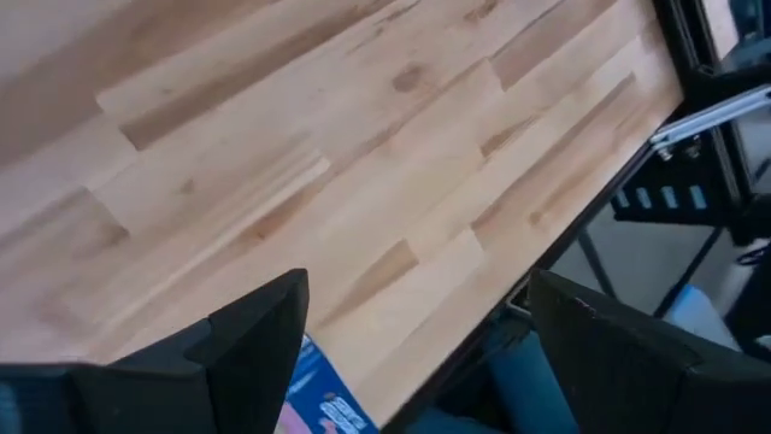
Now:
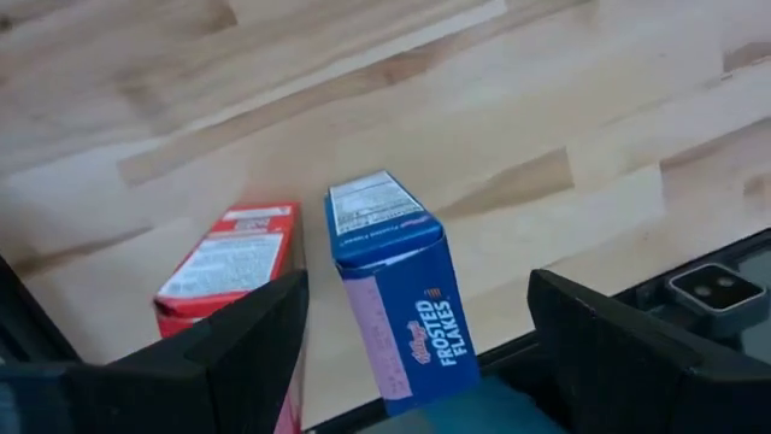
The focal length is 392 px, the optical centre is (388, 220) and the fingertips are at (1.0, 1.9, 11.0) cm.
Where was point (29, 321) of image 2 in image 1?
out of view
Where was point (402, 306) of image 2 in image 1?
[311, 411]
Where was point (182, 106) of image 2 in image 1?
[98, 312]
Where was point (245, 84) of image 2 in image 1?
[147, 277]
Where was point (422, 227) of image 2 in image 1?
[309, 357]
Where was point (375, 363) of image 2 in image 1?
out of view
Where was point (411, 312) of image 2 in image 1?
[318, 412]
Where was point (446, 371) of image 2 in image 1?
out of view
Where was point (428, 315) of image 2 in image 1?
[330, 410]
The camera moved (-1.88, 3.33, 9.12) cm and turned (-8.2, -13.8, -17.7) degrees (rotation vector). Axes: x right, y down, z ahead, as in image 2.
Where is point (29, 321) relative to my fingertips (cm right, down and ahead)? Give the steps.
Match in image 1: out of view, so can't triangulate
Depth by eye ≈ 23.8 cm
Right of the camera ≈ -22.1 cm
Down from the camera ≈ 6.2 cm
From the fingertips = (right, down, depth) - fingertips = (-22.1, 6.2, 23.8) - (1.0, 1.9, 11.0) = (-23.1, 4.3, 12.8) cm
Between the fingers? no
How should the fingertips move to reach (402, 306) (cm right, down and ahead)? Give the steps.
Match in image 1: (311, 411)
Lens distortion: small
With the camera's turn undone = (311, 411) rotated by (8.2, 13.8, 17.7) degrees = (365, 326)
Shift in x = 365 - 402 = -37 px
Pixels from centre = 365 - 388 = -23 px
Depth = (focal length × move right - pixels from centre × move ahead) / shift = (392 × (-1.88) - (-23) × 9.12) / (-37) = (-736.96 - (-209.76)) / (-37) = -527.2 / (-37) = 14.2 cm
Right of the camera = (x - centre x) × depth / focal length = (402 - 388) × 14.2 / 392 = 0.5 cm
Down from the camera = (y - centre y) × depth / focal length = (306 - 220) × 14.2 / 392 = 3.1 cm
From the fingertips = (right, down, depth) - fingertips = (0.5, 3.1, 14.2) - (1.0, 1.9, 11.0) = (-0.5, 1.2, 3.2) cm
Between the fingers? no
